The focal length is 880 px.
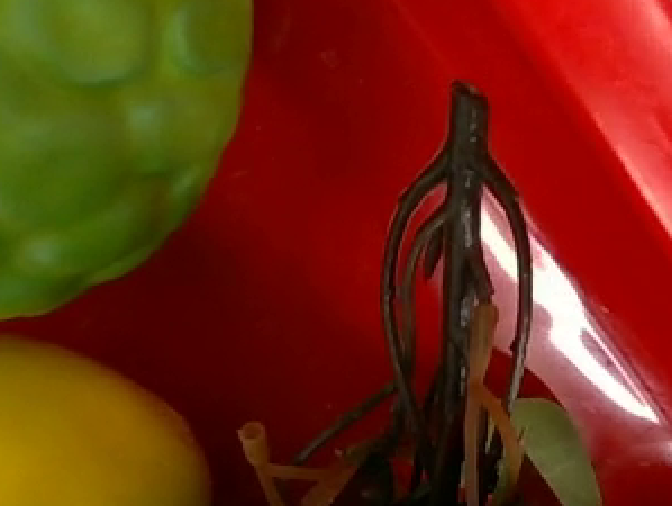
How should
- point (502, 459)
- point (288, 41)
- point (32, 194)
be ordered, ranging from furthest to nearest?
point (288, 41) → point (502, 459) → point (32, 194)

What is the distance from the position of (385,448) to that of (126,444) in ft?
0.133

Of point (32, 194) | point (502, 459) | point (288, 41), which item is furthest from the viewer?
point (288, 41)

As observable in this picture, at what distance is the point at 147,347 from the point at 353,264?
41 mm

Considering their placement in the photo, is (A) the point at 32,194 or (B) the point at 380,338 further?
(B) the point at 380,338

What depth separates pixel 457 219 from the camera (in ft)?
0.401

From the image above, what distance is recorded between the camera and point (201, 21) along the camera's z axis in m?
0.108

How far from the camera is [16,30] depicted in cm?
9.4

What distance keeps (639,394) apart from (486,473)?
0.187 feet

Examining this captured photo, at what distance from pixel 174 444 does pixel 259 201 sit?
0.145ft

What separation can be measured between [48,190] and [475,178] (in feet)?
0.176

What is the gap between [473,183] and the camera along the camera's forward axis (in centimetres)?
12.1

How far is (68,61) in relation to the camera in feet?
0.320

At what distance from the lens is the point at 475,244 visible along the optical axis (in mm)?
123

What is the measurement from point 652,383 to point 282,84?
8.7cm

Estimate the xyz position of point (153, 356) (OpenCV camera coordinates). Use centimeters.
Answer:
(-3.4, 1.9, 16.8)

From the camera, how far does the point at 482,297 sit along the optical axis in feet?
0.409

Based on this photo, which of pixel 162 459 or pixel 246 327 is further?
pixel 246 327

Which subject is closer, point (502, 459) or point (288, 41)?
point (502, 459)

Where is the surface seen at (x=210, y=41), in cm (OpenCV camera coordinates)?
(-1.4, -2.4, 10.9)

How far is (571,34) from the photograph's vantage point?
8.2 centimetres

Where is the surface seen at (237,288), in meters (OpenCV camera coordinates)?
(-0.018, 0.006, 0.163)

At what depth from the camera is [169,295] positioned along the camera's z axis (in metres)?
0.165
